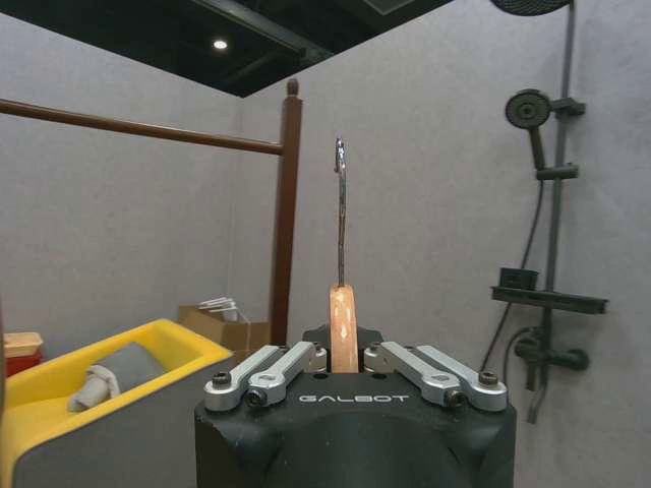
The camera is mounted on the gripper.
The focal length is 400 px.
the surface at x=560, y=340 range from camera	1.18 m
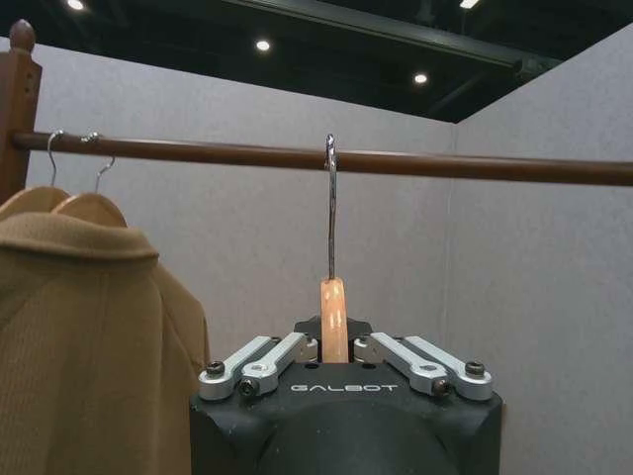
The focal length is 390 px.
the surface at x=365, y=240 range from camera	1.05 m
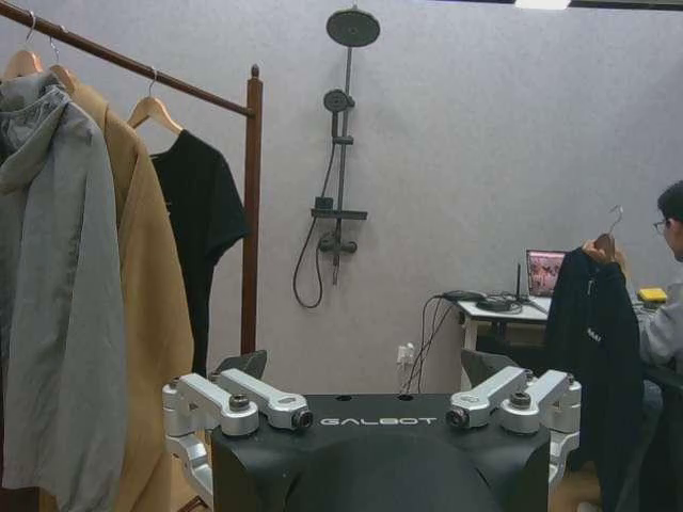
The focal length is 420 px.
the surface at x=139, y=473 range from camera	0.72 m
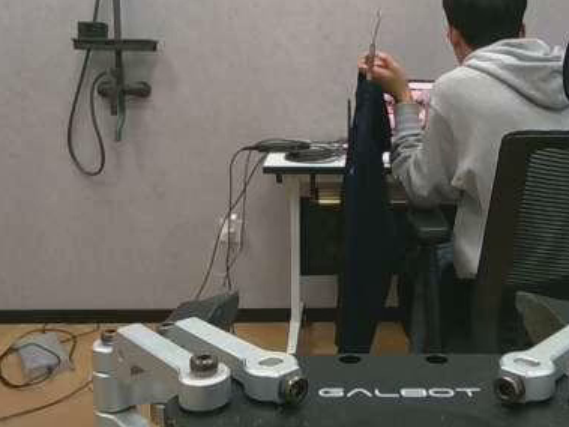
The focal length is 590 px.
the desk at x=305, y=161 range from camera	1.90 m
